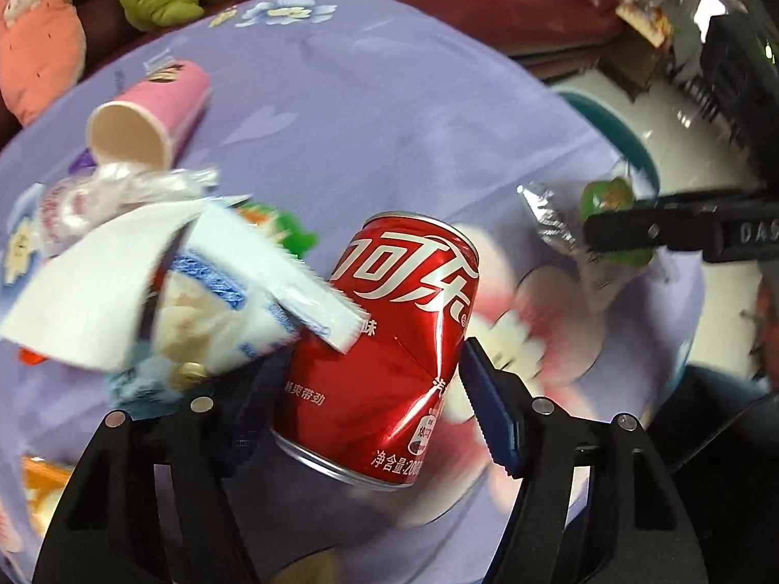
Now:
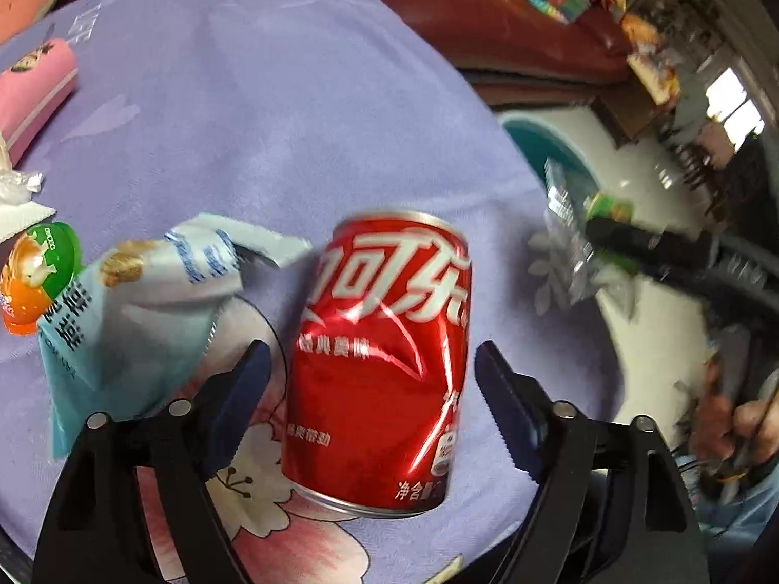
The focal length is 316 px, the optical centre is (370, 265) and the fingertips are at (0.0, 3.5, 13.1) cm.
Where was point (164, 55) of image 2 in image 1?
[288, 76]
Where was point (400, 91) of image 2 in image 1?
[488, 81]
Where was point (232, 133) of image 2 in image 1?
[399, 124]
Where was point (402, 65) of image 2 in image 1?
[480, 63]
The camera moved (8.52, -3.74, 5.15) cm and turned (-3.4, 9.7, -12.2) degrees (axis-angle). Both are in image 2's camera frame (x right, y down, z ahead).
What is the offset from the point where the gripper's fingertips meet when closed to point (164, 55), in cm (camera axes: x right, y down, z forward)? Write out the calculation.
Same point in image 1: (288, 76)
Lens distortion: too large to triangulate
Estimated depth ≈ 16.2 cm
Right of the camera ≈ -15.7 cm
Down from the camera ≈ -16.0 cm
From the fingertips = (right, down, depth) − fingertips = (-15.7, -16.0, 16.2) − (0.0, 3.5, 13.1) = (-15.7, -19.5, 3.1) cm
Between the fingers? no
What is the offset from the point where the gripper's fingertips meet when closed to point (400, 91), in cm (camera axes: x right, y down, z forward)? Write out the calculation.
Same point in image 1: (488, 81)
Lens distortion: too large to triangulate
Estimated depth ≈ 20.4 cm
Right of the camera ≈ 2.2 cm
Down from the camera ≈ -12.6 cm
From the fingertips = (right, down, depth) − fingertips = (2.2, -12.6, 20.4) − (0.0, 3.5, 13.1) = (2.2, -16.1, 7.3) cm
Between the fingers? no
